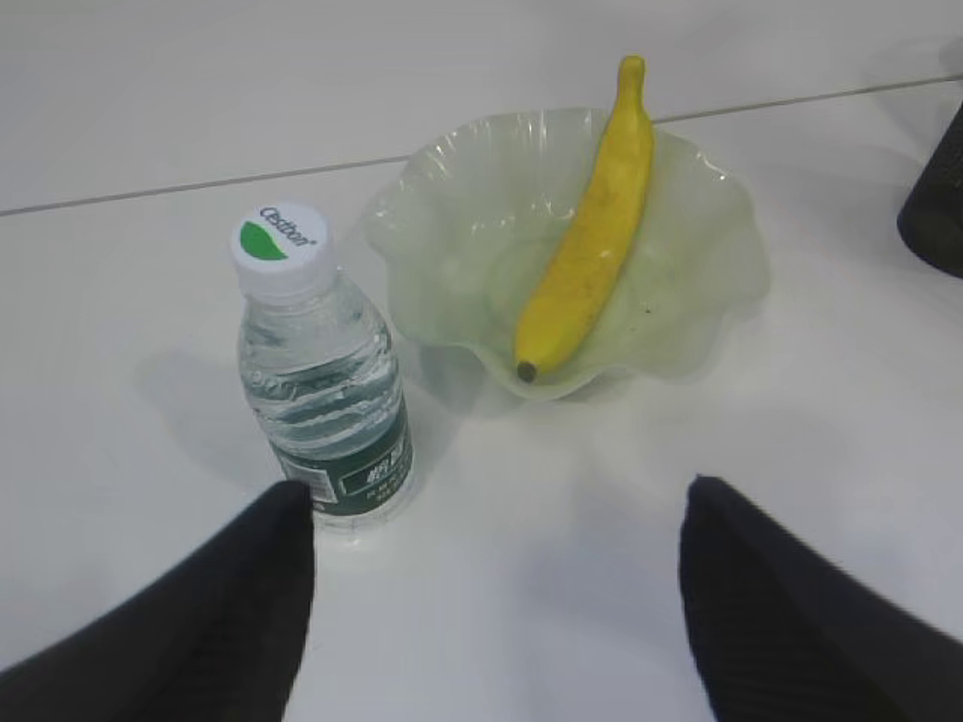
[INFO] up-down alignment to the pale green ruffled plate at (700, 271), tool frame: down: 0.046m
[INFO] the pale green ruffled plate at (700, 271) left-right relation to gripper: right
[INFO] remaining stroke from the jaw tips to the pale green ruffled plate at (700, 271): 0.312m
